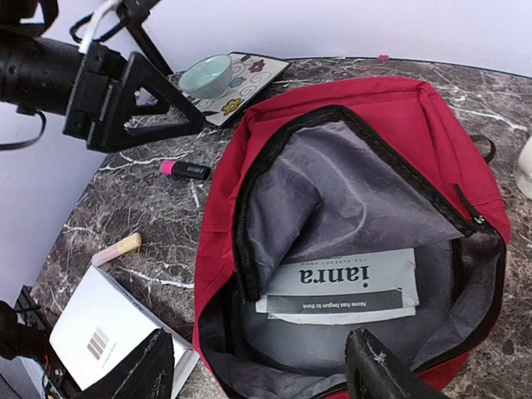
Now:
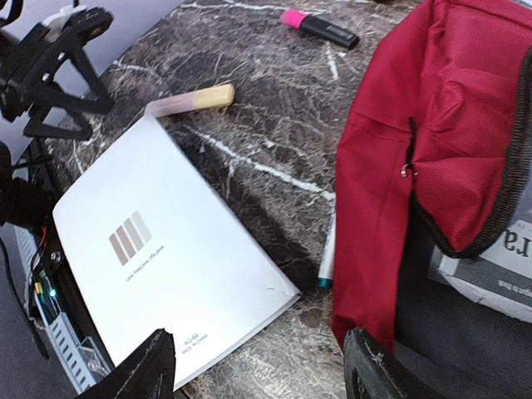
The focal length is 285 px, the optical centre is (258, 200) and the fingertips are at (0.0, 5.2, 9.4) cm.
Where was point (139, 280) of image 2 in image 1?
[108, 366]
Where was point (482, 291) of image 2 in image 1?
[295, 315]
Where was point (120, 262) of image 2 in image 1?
[96, 358]
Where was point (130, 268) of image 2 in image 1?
[102, 361]
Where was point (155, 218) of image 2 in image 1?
[109, 328]
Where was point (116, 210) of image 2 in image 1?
[87, 329]
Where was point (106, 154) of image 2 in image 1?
[74, 295]
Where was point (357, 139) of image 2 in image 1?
[207, 248]
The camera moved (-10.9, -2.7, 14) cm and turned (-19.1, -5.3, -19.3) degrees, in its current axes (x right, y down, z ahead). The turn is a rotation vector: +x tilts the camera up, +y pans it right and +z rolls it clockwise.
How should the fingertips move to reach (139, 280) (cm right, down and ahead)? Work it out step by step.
Same point in image 1: (108, 366)
Lens distortion: too large to triangulate
Depth by eye ≈ 20.3 cm
Right of the camera ≈ -9.3 cm
Down from the camera ≈ 6.3 cm
Offset = (right, down, depth) - fingertips = (-9.3, 6.3, 20.3) - (0.0, 5.2, 9.4) = (-9.3, 1.1, 10.9) cm
Is that point where the fingertips would close? no
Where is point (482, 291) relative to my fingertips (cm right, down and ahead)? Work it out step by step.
Same point in image 1: (295, 315)
Lens distortion: too large to triangulate
Depth by eye ≈ 13.7 cm
Right of the camera ≈ 14.4 cm
Down from the camera ≈ 5.8 cm
Offset = (right, down, depth) - fingertips = (14.4, 5.8, 13.7) - (0.0, 5.2, 9.4) = (14.4, 0.6, 4.3) cm
Is that point where the fingertips would close? no
